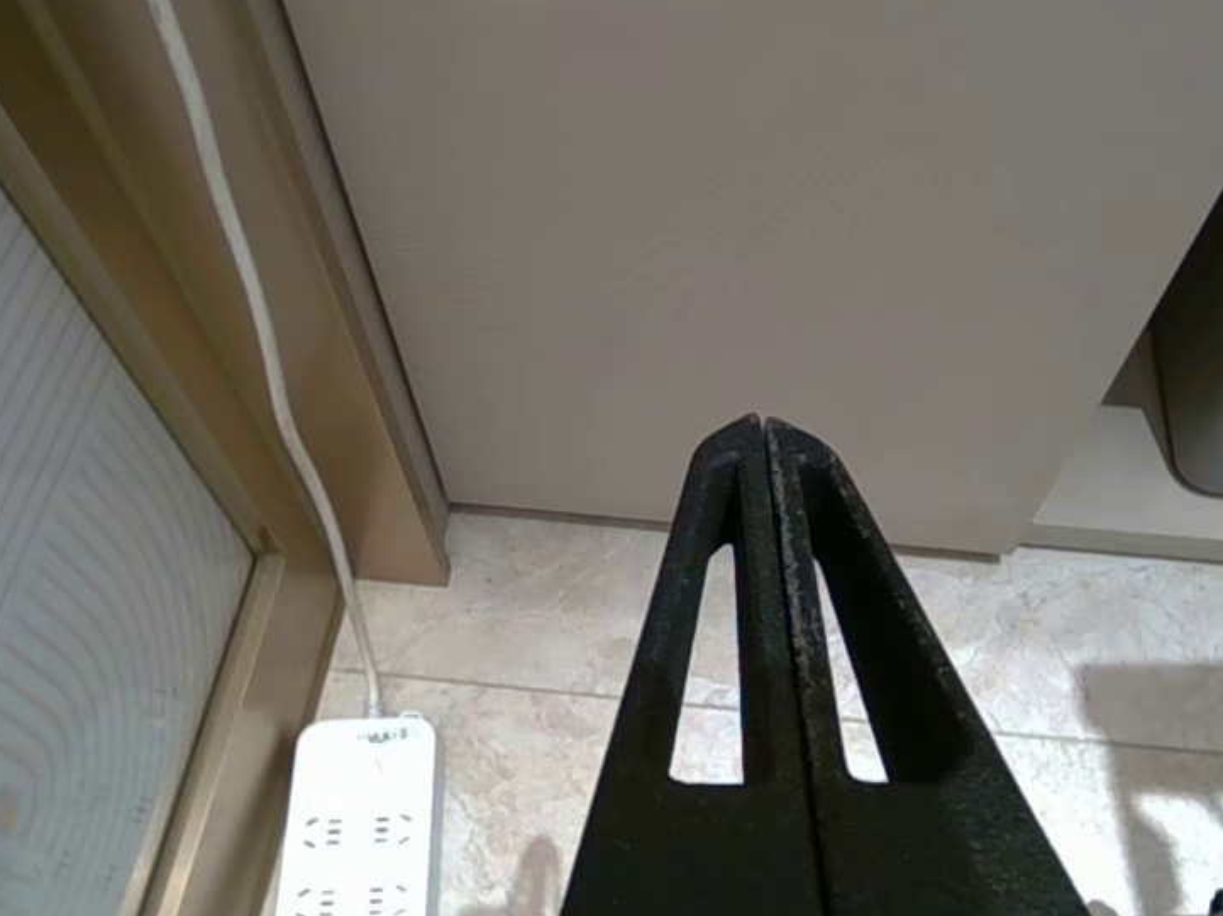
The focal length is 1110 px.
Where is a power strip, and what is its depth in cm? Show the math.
Location: (363, 825)
Edge pixels: (277, 879), (435, 890)
Apparent size = sqrt((435 - 277)^2 + (890 - 879)^2) = 158 px
Actual size: about 9.6 cm
Depth = focal length * actual size / apparent size = 1110 * 9.6 / 158 = 67.4 cm
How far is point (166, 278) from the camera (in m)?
0.514
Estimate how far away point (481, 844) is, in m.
0.713
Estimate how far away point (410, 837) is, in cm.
68.3
